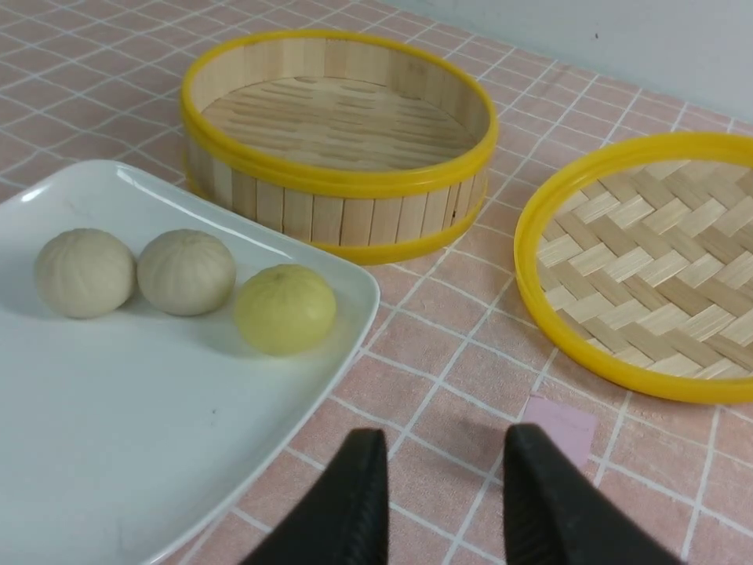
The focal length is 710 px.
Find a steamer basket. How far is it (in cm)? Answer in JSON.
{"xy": [343, 126], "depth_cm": 55.6}
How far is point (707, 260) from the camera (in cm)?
47.7
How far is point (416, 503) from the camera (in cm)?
33.7
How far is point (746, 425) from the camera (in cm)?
40.5
